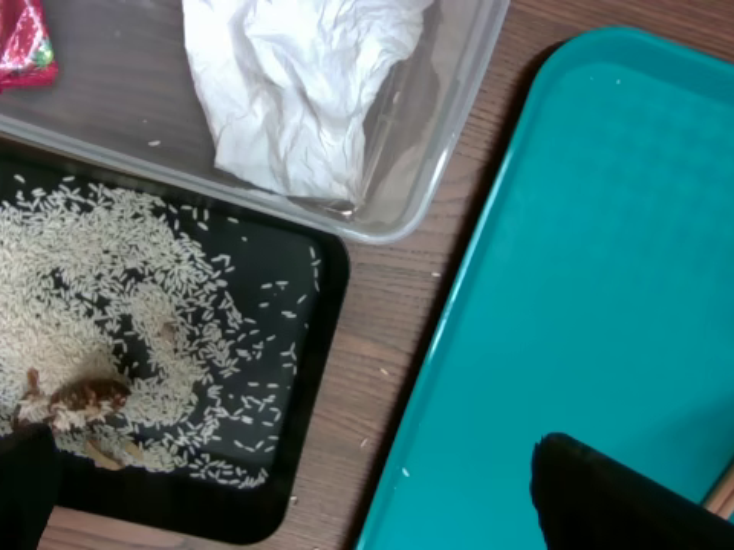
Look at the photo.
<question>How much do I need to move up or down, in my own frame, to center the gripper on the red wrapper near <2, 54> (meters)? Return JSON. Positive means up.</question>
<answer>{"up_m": 0.06}</answer>
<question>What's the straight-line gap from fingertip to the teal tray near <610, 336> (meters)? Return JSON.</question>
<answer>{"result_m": 0.29}</answer>
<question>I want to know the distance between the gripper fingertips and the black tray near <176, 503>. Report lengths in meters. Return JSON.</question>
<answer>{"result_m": 0.26}</answer>
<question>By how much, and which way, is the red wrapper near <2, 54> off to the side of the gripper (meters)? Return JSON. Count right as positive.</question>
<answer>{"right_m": -0.16}</answer>
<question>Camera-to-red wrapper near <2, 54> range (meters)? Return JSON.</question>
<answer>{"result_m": 0.26}</answer>
